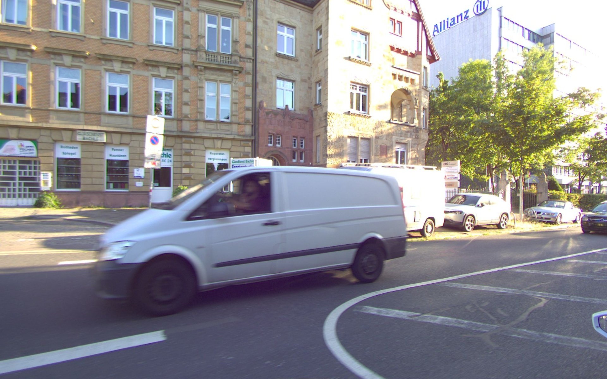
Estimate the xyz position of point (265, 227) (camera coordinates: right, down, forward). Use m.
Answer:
(-0.56, 0.48, 4.32)

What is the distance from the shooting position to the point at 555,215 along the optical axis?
17.4 meters

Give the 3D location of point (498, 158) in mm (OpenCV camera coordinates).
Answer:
(19440, -3243, 31388)

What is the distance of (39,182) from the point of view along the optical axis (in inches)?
632

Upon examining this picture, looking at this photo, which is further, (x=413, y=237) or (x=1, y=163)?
(x=1, y=163)

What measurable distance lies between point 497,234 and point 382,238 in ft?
29.3

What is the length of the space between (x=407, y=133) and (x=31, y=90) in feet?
76.1

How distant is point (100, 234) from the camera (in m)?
8.83

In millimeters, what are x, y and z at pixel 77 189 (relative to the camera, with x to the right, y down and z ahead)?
(-12155, -107, 16567)

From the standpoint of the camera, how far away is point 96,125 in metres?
16.8

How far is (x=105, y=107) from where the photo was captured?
16.9m

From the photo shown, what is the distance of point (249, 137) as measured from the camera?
19329 mm

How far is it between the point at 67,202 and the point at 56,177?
92.7 inches

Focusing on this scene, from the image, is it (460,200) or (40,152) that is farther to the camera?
(40,152)

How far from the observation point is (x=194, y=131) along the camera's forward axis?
18257 mm

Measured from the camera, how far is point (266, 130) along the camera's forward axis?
64.5 feet

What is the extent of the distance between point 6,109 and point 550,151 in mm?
43487

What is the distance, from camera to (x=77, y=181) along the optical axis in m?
16.6

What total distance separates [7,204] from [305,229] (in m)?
17.3

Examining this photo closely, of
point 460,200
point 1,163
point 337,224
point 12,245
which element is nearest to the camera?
point 337,224

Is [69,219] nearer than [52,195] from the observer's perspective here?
Yes

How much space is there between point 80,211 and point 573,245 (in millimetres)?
17914

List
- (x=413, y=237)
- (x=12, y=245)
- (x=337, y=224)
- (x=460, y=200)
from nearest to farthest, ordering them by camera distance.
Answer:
(x=337, y=224), (x=413, y=237), (x=12, y=245), (x=460, y=200)
